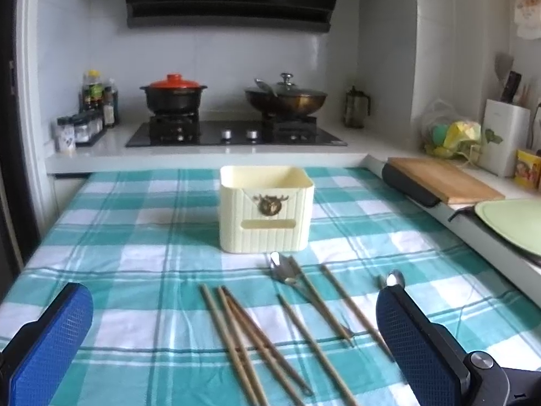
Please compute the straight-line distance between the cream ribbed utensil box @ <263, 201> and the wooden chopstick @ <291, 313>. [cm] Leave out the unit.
19.7

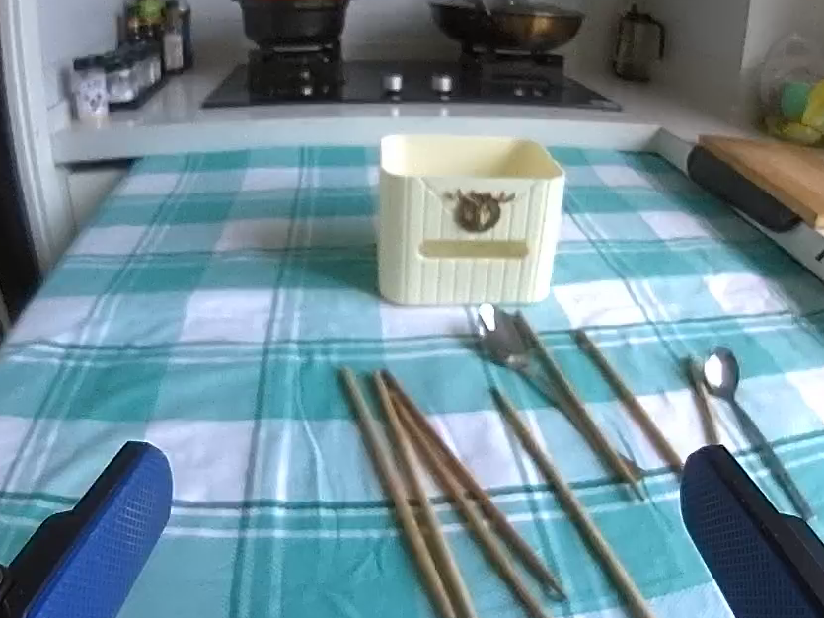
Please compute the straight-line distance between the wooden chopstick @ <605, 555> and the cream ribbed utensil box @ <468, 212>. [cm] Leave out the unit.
30.3

